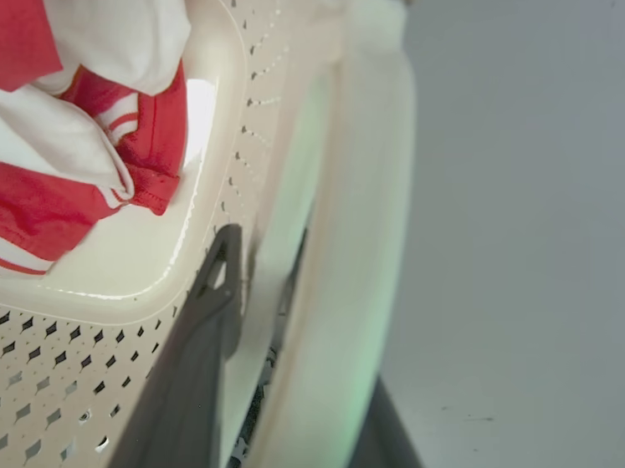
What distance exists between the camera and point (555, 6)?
40.5 centimetres

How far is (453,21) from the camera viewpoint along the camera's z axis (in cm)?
40.3

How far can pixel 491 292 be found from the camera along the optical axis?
0.452m

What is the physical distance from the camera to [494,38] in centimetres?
40.1

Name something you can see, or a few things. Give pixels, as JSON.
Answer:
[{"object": "white handle", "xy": [367, 192]}]
